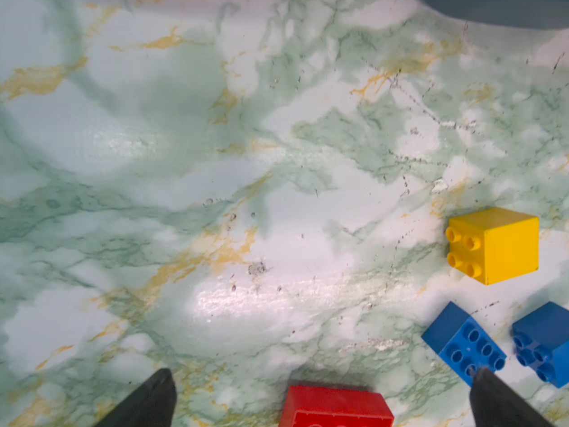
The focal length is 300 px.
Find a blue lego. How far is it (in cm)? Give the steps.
Pixel: (463, 345)
Endpoints: (447, 364), (482, 329)
Size in pixels = √((482 − 447)² + (364 − 329)²) = 49 px
Actual size ≈ 3.0 cm
Distance from the camera = focal length × actual size ÷ size in pixels = 300 × 3.0 ÷ 49 = 18.4 cm
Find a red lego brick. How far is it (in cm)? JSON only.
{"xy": [336, 424], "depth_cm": 17.9}
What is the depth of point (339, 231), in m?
0.18
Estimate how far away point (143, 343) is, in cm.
16.3
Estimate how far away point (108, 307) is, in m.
0.15
